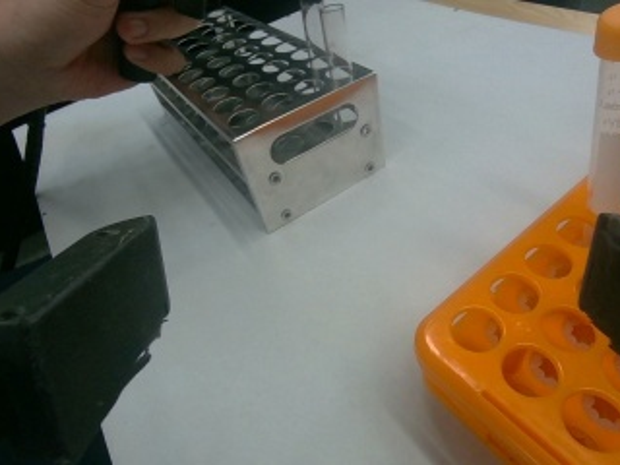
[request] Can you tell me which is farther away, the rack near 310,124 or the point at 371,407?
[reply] rack near 310,124
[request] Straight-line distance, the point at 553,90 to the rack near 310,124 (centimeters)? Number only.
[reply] 21.7
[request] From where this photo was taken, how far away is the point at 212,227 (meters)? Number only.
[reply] 0.304
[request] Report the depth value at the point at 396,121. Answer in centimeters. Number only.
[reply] 35.0
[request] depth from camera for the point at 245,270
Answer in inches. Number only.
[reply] 10.5
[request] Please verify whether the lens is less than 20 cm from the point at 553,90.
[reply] nope
